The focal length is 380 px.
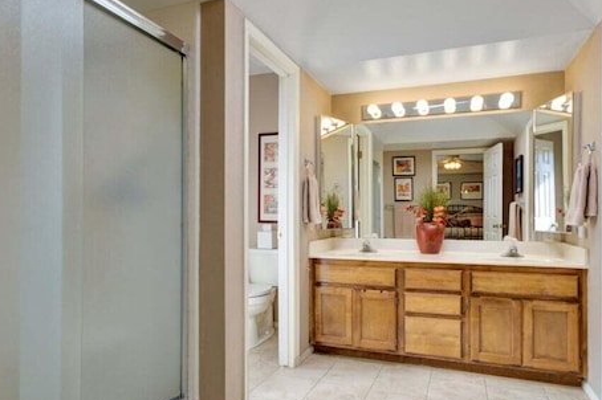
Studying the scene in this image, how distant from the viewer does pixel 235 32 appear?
2074 millimetres

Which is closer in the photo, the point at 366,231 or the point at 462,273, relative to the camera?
the point at 462,273

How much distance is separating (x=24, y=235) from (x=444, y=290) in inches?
94.3

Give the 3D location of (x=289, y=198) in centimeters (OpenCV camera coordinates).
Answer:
(-8, -1, 280)

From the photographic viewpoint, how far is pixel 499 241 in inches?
118

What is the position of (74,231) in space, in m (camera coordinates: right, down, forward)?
(-0.83, 0.12, 1.45)

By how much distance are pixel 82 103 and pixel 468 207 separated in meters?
2.76

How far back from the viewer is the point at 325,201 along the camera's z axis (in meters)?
3.32

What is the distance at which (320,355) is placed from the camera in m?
2.98

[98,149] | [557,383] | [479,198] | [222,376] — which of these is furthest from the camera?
[479,198]

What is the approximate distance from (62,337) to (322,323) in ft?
6.39

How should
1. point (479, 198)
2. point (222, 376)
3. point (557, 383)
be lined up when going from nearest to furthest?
1. point (222, 376)
2. point (557, 383)
3. point (479, 198)

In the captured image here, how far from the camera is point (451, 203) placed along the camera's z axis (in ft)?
10.3

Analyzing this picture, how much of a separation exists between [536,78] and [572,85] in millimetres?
340

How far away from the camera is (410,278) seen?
8.93 ft

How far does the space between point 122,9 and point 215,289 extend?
1327 mm

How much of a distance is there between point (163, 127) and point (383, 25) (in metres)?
1.52

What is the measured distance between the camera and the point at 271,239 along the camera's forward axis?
3661 millimetres

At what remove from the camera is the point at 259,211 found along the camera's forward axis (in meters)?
3.81

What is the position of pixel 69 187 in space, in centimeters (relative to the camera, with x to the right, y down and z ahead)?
(-84, -4, 143)

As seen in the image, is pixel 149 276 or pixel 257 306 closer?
pixel 149 276

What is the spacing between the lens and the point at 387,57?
2656mm

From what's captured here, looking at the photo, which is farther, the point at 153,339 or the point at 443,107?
the point at 443,107
